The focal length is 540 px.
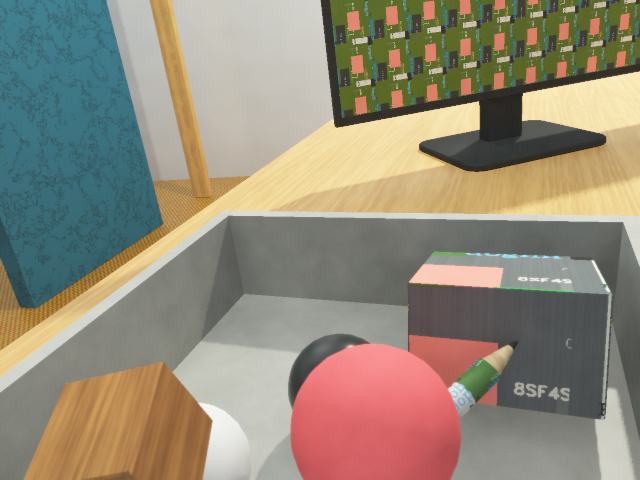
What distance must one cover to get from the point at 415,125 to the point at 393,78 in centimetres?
30.1

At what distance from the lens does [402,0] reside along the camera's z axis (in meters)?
0.663

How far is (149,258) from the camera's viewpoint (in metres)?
0.563

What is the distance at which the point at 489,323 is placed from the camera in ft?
0.874

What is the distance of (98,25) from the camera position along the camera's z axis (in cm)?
219.4

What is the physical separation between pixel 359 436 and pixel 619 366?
0.698ft

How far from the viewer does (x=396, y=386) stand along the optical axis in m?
0.191

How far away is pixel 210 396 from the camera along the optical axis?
338 mm

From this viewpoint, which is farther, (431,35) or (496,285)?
(431,35)

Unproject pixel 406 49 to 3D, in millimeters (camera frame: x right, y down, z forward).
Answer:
(111, -244, 686)

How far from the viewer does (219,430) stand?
23.8 centimetres

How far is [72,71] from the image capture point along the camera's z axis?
6.813 ft

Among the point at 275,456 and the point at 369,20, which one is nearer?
the point at 275,456

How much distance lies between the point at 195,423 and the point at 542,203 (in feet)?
1.544

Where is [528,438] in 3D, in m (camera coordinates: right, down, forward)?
(0.107, 0.102, 0.276)

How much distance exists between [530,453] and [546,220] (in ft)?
0.489

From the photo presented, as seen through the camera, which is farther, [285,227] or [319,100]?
[319,100]
